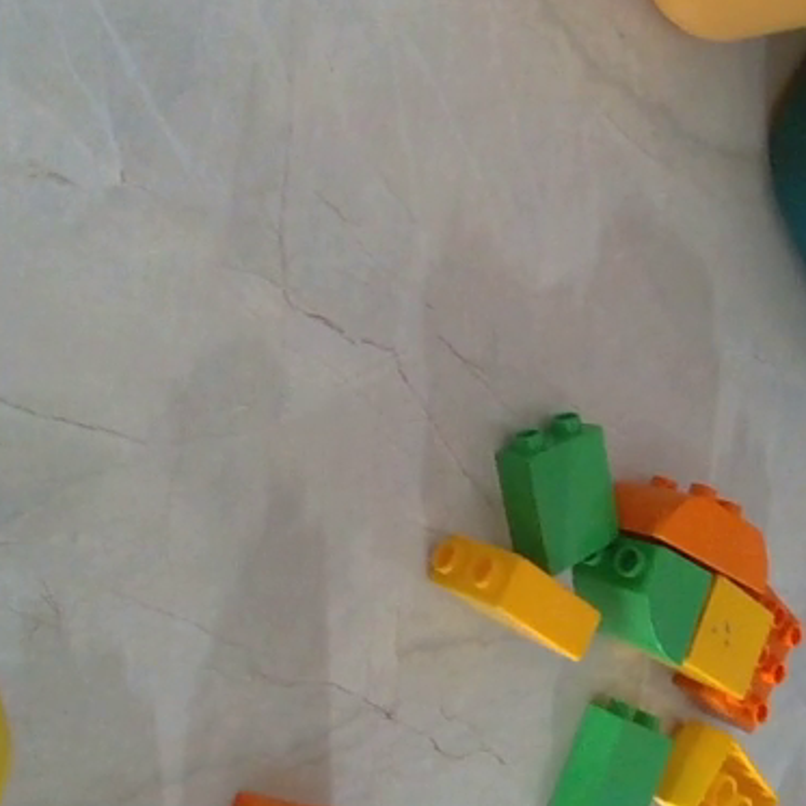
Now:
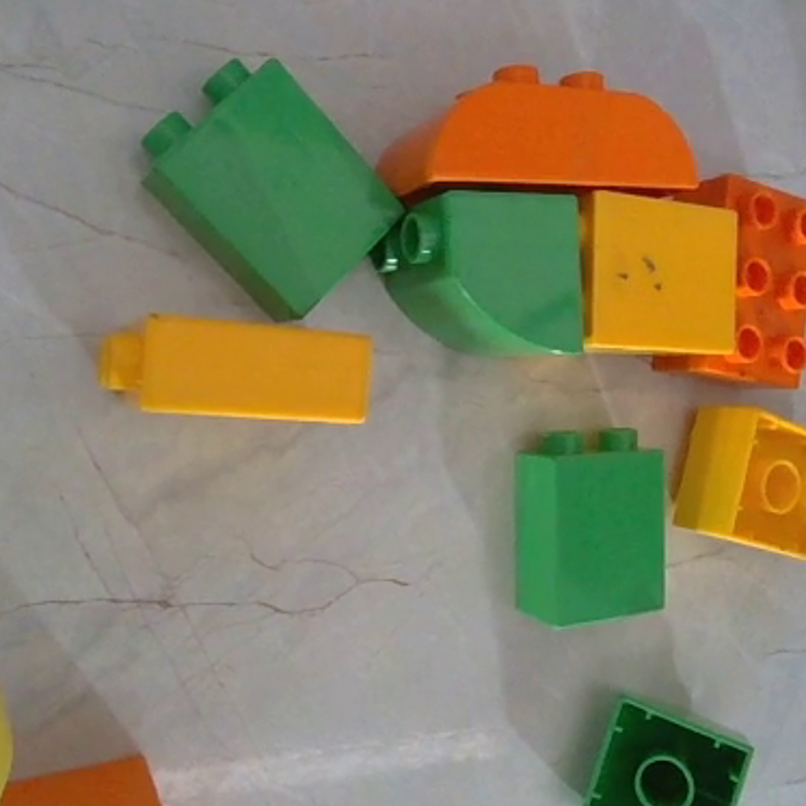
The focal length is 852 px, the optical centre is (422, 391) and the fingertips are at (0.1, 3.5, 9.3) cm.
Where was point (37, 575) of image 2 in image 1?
[340, 666]
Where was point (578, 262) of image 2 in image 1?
[698, 612]
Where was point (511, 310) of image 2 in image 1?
[663, 626]
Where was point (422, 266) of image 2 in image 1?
[625, 578]
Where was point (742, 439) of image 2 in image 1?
[716, 753]
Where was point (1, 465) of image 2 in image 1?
[357, 588]
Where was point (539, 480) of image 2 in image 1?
[601, 728]
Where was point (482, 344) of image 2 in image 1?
[622, 633]
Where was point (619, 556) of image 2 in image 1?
[627, 798]
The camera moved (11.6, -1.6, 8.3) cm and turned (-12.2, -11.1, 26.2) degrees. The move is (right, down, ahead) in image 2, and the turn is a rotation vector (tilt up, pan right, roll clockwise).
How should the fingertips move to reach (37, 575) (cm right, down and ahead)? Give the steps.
Match in image 1: (340, 666)
Lens distortion: small
With the camera's turn undone = (340, 666) rotated by (12.2, 11.1, -26.2) degrees = (586, 454)
Disparity in x = 586 - 37 = 549 px
Pixels from centre = 586 - 422 = 164 px
Depth = (focal length · move right - pixels from centre · move ahead) / disparity = (852 · 11.6 - 164 · 8.3) / 549 = (9883.2 - 1361.2) / 549 = 8522 / 549 = 15.5 cm
Right of the camera = (x - centre x) · depth / focal length = (37 - 422) · 15.5 / 852 = -7.0 cm
Down from the camera = (y - centre y) · depth / focal length = (575 - 391) · 15.5 / 852 = 3.3 cm
Offset = (right, down, depth) - fingertips = (-7.0, 3.3, 15.5) - (0.1, 3.5, 9.3) = (-7.1, -0.2, 6.2) cm
Between the fingers? no
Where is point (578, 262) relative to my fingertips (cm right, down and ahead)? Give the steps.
Match in image 1: (698, 612)
Lens distortion: small
With the camera's turn undone = (698, 612) rotated by (12.2, 11.1, -26.2) degrees = (919, 250)
Disparity in x = 919 - 578 = 341 px
Pixels from centre = 919 - 422 = 497 px
Depth = (focal length · move right - pixels from centre · move ahead) / disparity = (852 · 11.6 - 497 · 8.3) / 341 = (9883.2 - 4125.1) / 341 = 5758.1 / 341 = 16.9 cm
Right of the camera = (x - centre x) · depth / focal length = (578 - 422) · 16.9 / 852 = 3.1 cm
Down from the camera = (y - centre y) · depth / focal length = (262 - 391) · 16.9 / 852 = -2.6 cm
Offset = (right, down, depth) - fingertips = (3.1, -2.6, 16.9) - (0.1, 3.5, 9.3) = (3.0, -6.1, 7.6) cm
Between the fingers? no
